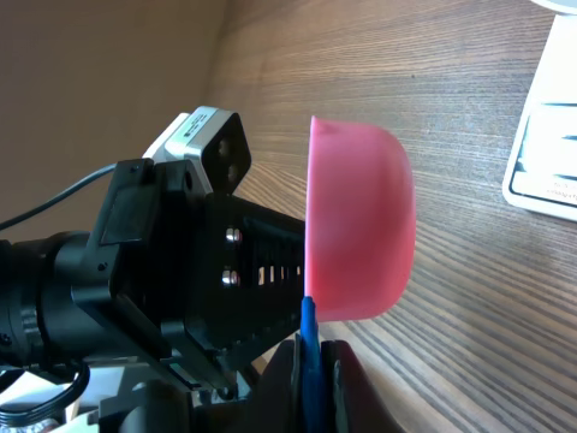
(1) longest dimension the pink scoop
Roughly is fine. Spell it out.
Solution: sixty-four millimetres
(2) The pink scoop — depth? Roughly is fine. Spell it out.
Solution: one hundred fifteen millimetres
